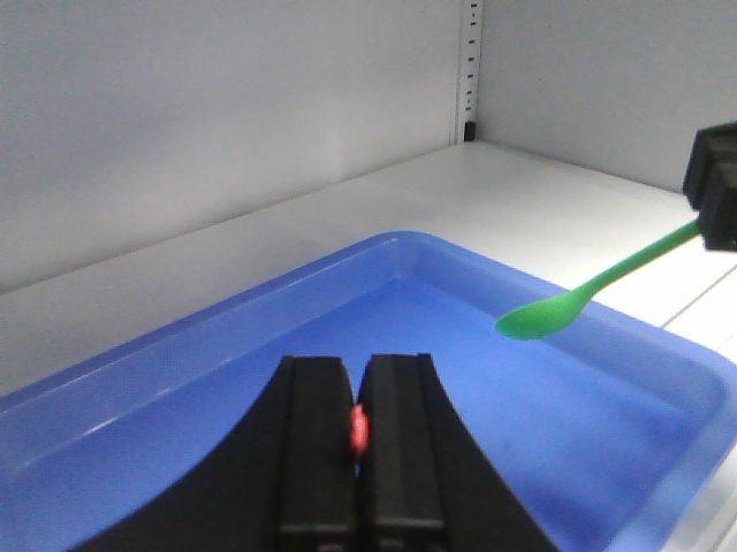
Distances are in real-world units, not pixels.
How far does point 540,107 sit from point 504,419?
461 millimetres

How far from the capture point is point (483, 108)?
2.382 feet

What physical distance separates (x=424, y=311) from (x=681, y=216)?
0.961ft

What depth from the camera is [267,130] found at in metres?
0.566

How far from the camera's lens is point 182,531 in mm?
65

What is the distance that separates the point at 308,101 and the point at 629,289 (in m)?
0.349

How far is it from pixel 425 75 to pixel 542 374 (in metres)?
0.442

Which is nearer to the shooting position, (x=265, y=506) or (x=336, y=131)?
(x=265, y=506)

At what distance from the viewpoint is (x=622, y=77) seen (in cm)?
58.0

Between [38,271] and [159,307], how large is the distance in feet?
0.417

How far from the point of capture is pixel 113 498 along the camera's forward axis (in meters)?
0.273

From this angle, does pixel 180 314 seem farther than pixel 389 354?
Yes

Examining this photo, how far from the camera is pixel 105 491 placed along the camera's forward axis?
0.277 meters

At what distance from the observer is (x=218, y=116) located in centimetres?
52.8

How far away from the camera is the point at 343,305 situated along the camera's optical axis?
0.411 metres

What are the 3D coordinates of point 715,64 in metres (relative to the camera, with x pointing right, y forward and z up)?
(0.323, 0.510, 0.167)

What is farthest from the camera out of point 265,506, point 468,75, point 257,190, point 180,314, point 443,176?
point 468,75

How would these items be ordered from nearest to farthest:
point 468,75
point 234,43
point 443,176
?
1. point 234,43
2. point 443,176
3. point 468,75

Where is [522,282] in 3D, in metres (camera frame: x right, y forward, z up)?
(0.110, 0.373, -0.021)

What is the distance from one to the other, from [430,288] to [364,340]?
0.079 m

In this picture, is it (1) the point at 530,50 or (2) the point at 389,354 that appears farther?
(1) the point at 530,50

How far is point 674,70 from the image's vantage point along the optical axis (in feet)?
1.770

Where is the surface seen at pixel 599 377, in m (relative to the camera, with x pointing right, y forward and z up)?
(0.142, 0.331, -0.074)
